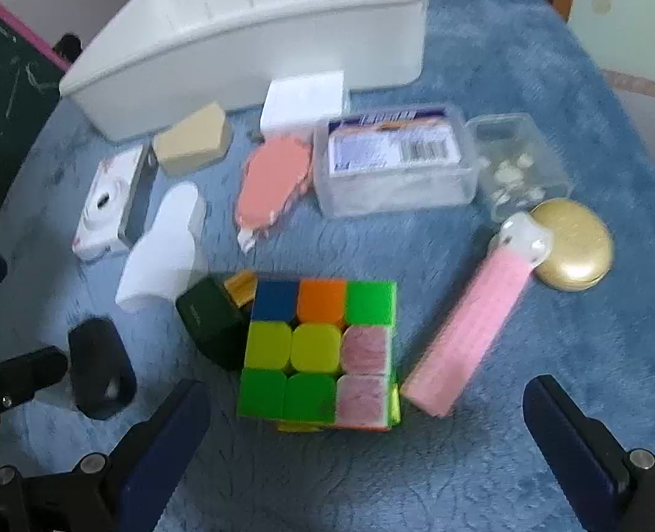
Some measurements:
The wedge block at (193,139) vs the small cup at (213,319): is the first one nearer the camera? Write 1 for yes and 0 for no.
Answer:
0
Estimate how far from the lens the charger at (100,374) is. Report lengths in cm.
Answer:
17.7 centimeters.
I'm trying to tell which is farther from the camera, the bin at (264,23) or the worktop at (483,491).
Answer:
The bin.
Depth to the candy stick at (475,310), please. Report lengths in cm.
Answer:
15.4 centimeters.
What's the distance from my viewpoint to the plug block at (304,99)? Report lengths in cm.
Answer:
22.9 centimeters.
